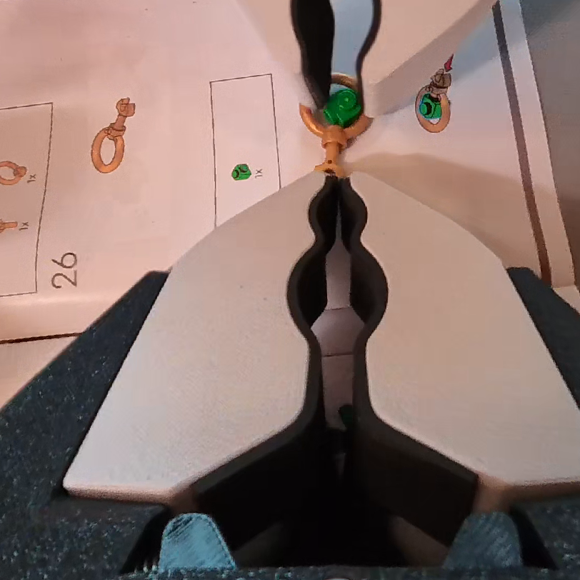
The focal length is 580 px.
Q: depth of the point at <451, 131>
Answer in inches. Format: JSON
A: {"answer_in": 5.6}
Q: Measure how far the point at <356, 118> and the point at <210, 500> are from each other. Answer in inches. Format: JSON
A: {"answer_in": 4.1}
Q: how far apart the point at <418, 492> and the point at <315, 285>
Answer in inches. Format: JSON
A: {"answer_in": 1.6}
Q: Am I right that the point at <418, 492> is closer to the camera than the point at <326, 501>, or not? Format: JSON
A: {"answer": true}
